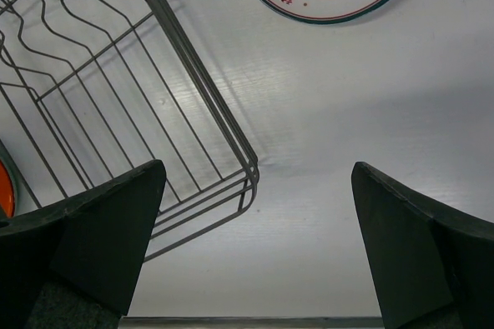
Input: What is the lateral distance, with direction, from the gripper tips to the orange plate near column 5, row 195 in cm? Reply in plain English.
Output: 34.3 cm to the left, roughly.
Input: Let me know the depth of the orange plate. [cm] Reply in plain English.
Output: 42.6 cm or so.
